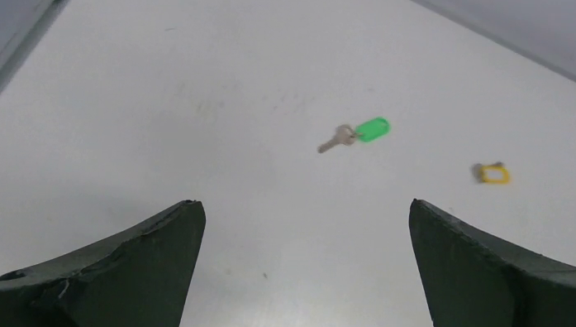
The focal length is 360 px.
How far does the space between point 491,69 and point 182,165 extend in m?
0.437

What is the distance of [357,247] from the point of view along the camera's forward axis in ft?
1.226

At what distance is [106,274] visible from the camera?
0.268 feet

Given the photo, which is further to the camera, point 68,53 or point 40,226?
point 68,53

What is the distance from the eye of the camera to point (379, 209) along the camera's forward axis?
0.392 metres

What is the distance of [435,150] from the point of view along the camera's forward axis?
43.1cm

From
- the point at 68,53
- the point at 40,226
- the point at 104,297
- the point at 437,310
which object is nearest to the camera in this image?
the point at 104,297

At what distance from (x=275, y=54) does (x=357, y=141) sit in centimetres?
14.4

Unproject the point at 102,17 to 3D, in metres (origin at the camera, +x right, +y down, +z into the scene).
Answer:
(-0.204, -0.160, 0.405)

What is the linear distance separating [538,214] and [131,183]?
47.2 centimetres

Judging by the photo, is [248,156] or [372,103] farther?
[372,103]

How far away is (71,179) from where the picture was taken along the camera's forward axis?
345 millimetres

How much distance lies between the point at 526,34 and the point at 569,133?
0.164m

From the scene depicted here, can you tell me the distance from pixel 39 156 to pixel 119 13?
0.179 meters

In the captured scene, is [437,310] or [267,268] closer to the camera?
[437,310]

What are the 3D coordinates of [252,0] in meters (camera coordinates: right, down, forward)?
(-0.044, -0.204, 0.452)

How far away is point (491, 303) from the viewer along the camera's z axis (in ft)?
0.260

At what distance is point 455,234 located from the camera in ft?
0.328

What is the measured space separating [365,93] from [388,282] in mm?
222

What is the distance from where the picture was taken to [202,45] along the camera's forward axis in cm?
41.7

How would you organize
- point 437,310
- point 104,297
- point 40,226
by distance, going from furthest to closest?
point 40,226 → point 437,310 → point 104,297

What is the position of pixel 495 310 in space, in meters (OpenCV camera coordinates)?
(0.047, 0.033, 0.078)

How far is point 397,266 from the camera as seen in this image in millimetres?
375
